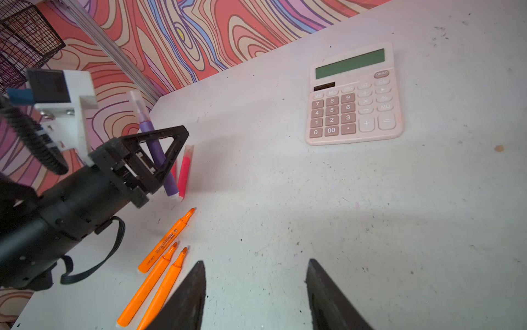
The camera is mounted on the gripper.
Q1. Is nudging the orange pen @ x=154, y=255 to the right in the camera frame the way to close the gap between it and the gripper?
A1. Yes

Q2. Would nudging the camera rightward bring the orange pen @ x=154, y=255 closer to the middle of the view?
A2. No

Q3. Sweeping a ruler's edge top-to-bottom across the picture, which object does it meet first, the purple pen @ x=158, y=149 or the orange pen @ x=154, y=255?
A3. The purple pen

